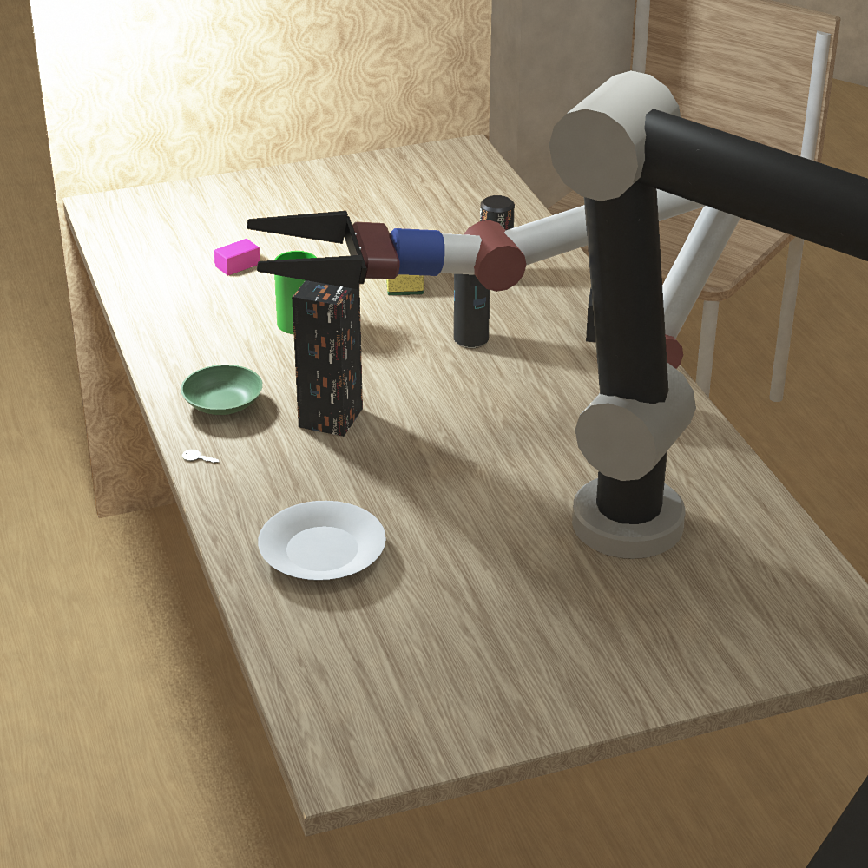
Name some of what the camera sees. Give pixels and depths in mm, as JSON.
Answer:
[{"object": "block", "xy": [237, 256], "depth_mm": 2866}, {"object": "box", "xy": [327, 357], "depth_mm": 2440}]

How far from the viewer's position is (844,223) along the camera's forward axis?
75.48 inches

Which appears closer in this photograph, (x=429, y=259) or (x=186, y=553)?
(x=429, y=259)

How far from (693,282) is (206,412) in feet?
2.29

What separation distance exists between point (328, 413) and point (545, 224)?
0.43 m

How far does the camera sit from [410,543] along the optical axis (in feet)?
7.59

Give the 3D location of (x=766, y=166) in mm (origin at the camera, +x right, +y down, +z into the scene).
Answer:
(360, -289, 1951)

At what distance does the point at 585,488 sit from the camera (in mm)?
2352

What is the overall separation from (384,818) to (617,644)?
2.740 feet

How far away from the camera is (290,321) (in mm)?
2717

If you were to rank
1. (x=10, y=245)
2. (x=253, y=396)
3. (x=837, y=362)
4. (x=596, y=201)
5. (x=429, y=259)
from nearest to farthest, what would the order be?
1. (x=596, y=201)
2. (x=429, y=259)
3. (x=253, y=396)
4. (x=837, y=362)
5. (x=10, y=245)

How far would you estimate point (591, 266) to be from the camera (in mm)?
2125

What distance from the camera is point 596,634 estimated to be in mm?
2168

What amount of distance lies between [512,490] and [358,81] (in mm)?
1050

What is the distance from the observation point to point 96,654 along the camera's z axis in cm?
316.5

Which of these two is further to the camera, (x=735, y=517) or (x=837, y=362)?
(x=837, y=362)

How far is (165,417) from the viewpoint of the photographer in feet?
8.36

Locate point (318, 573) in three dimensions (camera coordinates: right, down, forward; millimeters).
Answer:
(-143, 174, 2249)
